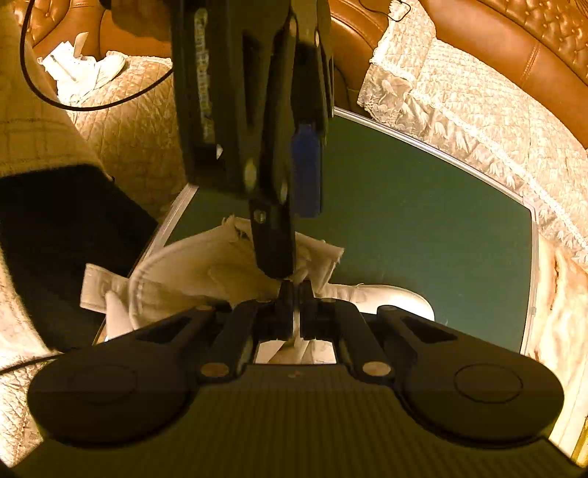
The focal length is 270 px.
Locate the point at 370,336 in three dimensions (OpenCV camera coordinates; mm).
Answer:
(21, 30, 70)

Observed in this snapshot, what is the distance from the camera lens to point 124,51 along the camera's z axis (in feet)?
2.315

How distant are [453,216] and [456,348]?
1.304 feet

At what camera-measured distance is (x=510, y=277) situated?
1.148ft

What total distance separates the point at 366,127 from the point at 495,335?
416 mm

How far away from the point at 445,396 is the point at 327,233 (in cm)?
33.3

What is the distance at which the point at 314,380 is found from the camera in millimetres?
53

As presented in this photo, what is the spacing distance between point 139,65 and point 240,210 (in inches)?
28.73

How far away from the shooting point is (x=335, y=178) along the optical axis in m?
0.410

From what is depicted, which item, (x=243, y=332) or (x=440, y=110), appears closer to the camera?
(x=243, y=332)

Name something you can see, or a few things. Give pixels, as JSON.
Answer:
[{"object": "tufted brown leather sofa", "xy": [515, 48]}]

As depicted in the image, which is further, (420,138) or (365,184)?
(420,138)

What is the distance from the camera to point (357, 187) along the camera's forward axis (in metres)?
0.404

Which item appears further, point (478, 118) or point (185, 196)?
point (478, 118)

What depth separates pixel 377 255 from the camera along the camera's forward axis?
0.364 meters

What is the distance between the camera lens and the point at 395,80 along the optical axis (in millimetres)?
617

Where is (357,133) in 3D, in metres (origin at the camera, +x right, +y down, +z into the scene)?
(0.107, -0.165, 0.446)

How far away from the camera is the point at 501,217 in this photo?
393mm
